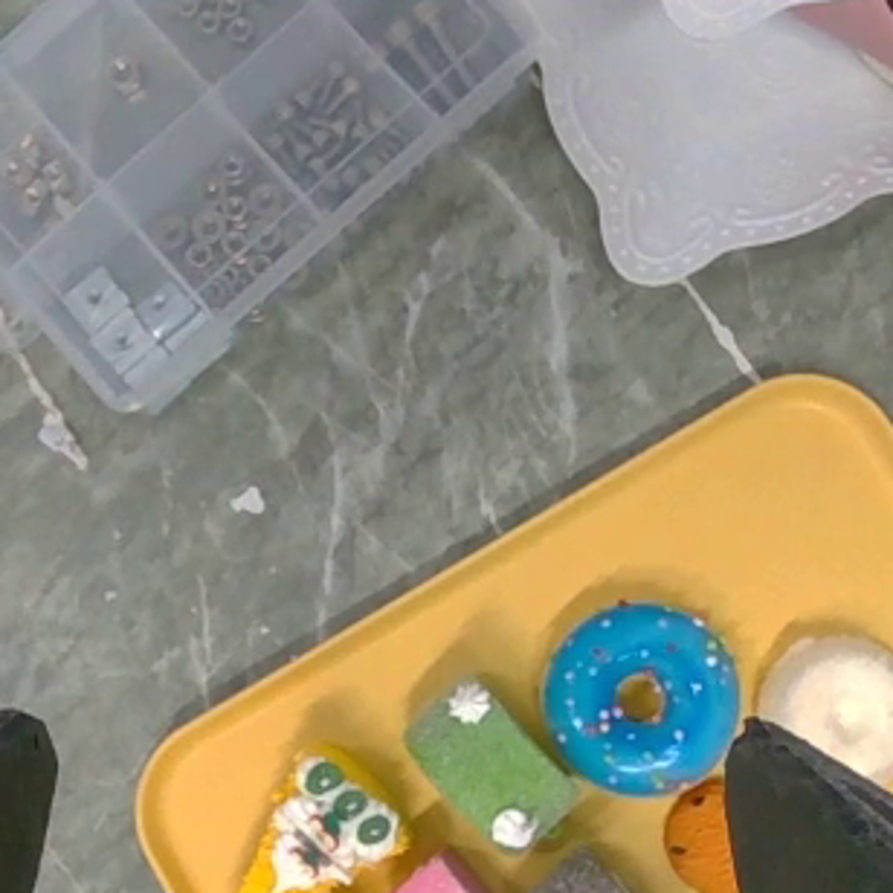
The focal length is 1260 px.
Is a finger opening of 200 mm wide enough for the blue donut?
yes

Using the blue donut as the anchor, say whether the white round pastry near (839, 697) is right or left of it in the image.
right

